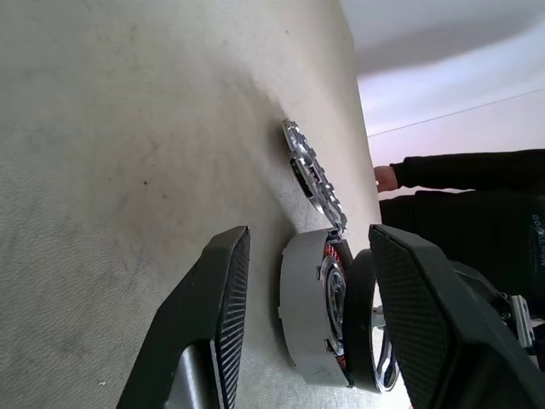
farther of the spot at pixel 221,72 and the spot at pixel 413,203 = The spot at pixel 413,203
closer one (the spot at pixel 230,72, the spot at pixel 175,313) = The spot at pixel 175,313
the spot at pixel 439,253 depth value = 7.6 cm
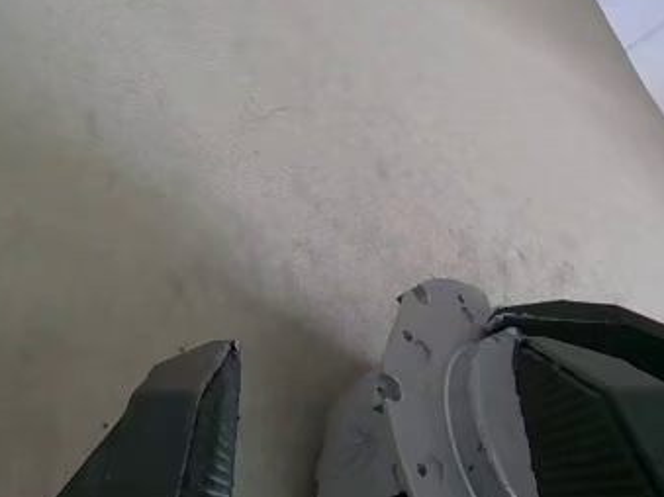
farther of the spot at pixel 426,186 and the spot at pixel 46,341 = The spot at pixel 426,186
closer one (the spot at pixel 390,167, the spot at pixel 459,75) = The spot at pixel 390,167
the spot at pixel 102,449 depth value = 8.1 cm
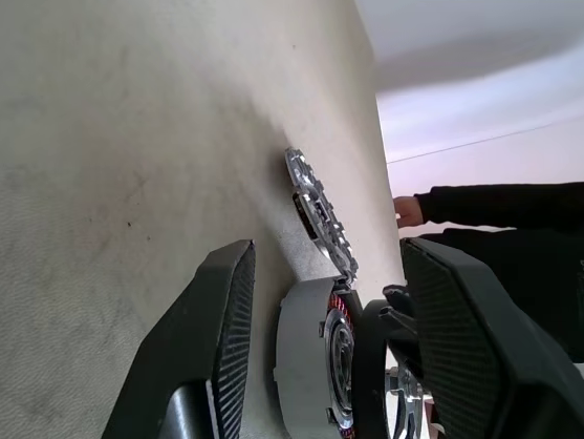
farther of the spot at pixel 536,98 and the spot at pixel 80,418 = The spot at pixel 536,98
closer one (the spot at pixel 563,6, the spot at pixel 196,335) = The spot at pixel 196,335
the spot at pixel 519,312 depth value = 6.8 cm
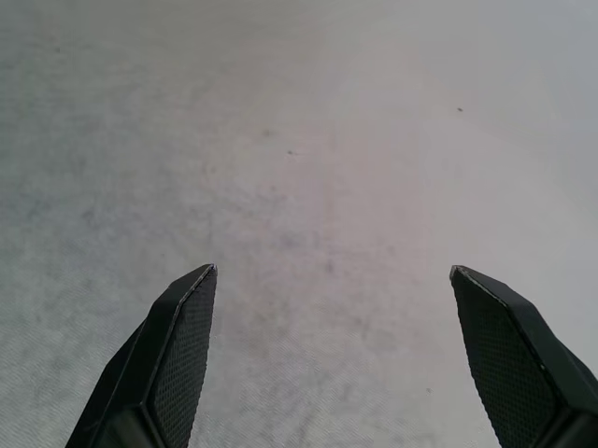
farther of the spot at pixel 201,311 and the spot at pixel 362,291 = The spot at pixel 362,291
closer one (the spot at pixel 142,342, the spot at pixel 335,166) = The spot at pixel 142,342
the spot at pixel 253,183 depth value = 18.0 cm
